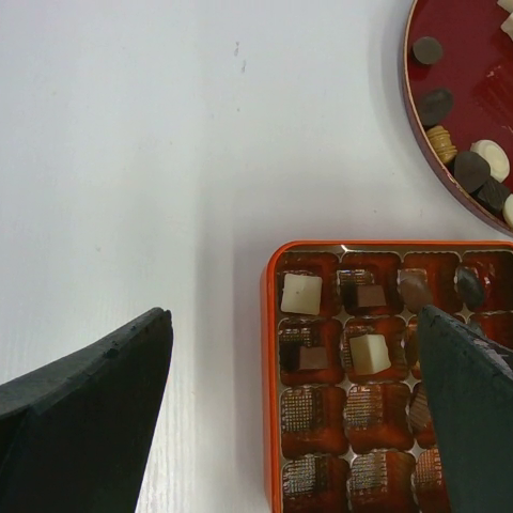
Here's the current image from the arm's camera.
If a hook dragged the orange box at pixel (353, 264) horizontally until it reached the nearer side edge of the picture, would it move right or left?
right
Imagine arms parked at each side of the frame. Which arm, right or left, would need to stretch less to reach the orange box at pixel (353, 264)?
right
